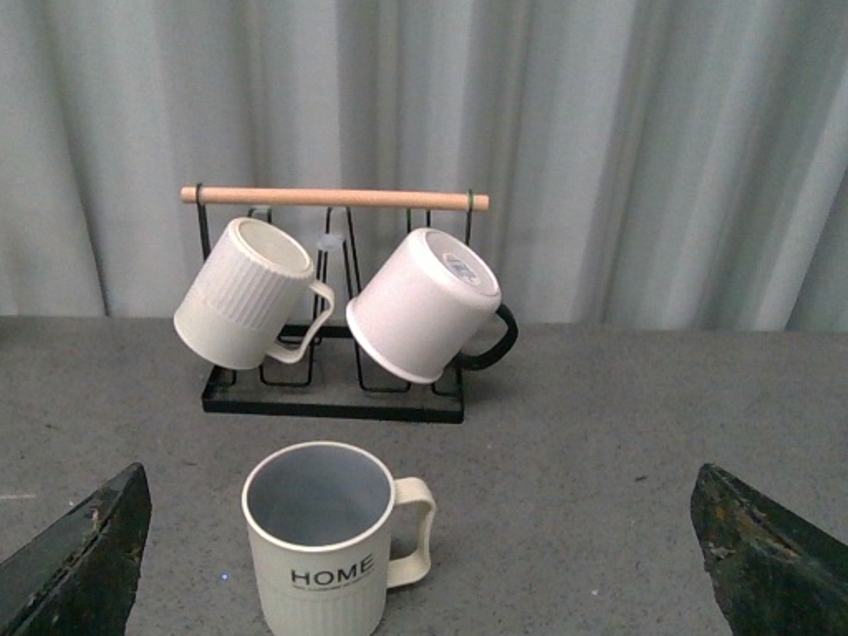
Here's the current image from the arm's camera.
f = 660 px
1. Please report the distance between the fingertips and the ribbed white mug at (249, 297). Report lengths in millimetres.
406 mm.
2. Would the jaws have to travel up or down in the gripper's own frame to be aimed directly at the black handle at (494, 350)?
Down.
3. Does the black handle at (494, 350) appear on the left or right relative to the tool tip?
Right.
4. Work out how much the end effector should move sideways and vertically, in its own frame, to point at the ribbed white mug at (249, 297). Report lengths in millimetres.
Left: 87 mm; down: 155 mm.
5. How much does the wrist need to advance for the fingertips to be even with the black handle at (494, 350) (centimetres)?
37.9 cm.
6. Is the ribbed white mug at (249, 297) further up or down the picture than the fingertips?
Up.
